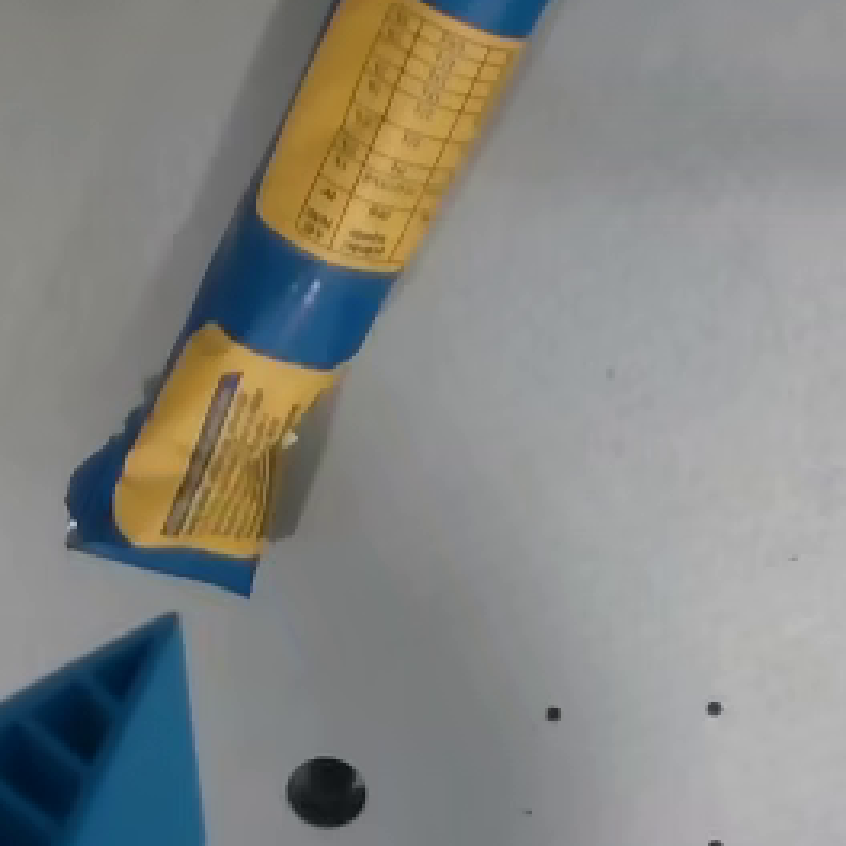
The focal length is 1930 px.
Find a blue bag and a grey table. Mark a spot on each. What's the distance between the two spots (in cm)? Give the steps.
Blue bag: at (344, 209), depth ≈ 35.0 cm
Grey table: at (777, 395), depth ≈ 40.5 cm
Gap across the image ≈ 8.8 cm
Depth gap = 40.5 − 35.0 = 5.5 cm
Distance = √(gap across the image² + depth gap²) = √(8.8² + 5.5²) = 10.4 cm
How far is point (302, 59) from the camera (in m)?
0.372
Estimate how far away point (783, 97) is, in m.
0.378
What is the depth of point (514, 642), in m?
0.430
